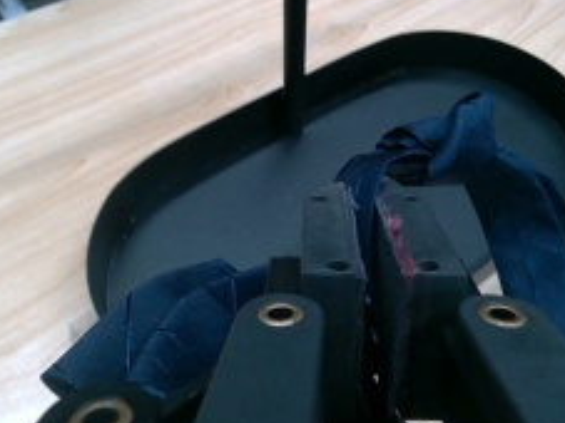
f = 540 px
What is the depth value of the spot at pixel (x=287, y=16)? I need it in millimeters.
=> The spot at pixel (x=287, y=16) is at a depth of 262 millimeters.
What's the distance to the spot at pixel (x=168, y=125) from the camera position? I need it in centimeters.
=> In this image, the depth of the spot at pixel (x=168, y=125) is roughly 34.2 centimeters.
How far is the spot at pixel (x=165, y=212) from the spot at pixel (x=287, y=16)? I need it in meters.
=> Between the spot at pixel (x=165, y=212) and the spot at pixel (x=287, y=16), the distance is 0.121 meters.
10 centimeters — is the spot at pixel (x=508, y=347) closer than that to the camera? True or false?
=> True
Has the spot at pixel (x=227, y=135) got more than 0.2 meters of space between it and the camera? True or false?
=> True
